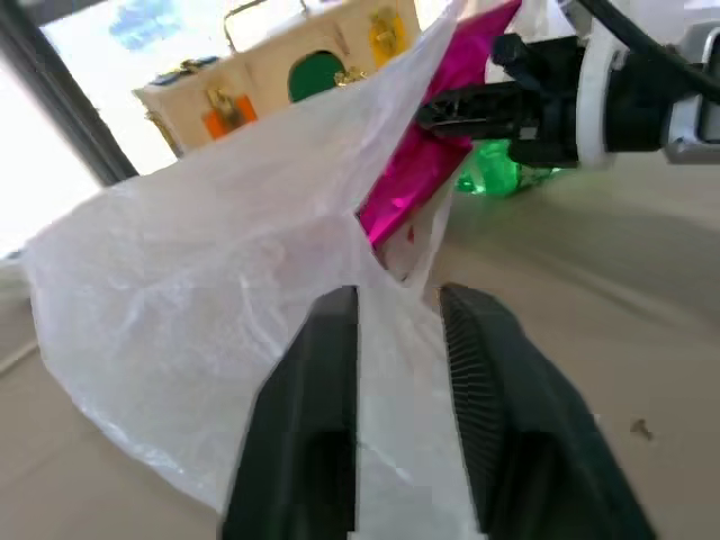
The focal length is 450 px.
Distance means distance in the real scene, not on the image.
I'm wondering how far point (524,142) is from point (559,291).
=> About 8.2 cm, straight-line.
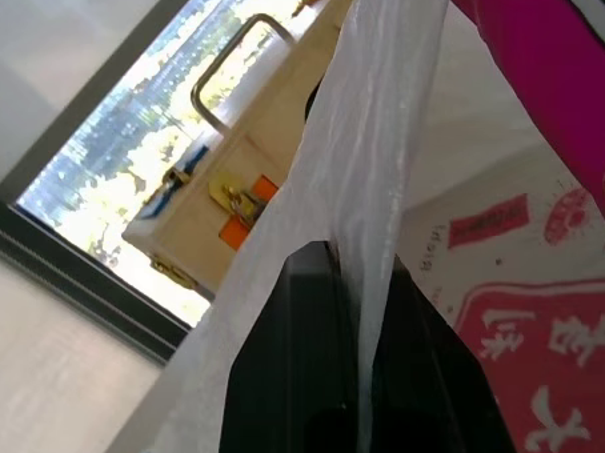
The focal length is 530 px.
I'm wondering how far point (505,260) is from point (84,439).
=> About 57.9 cm, straight-line.
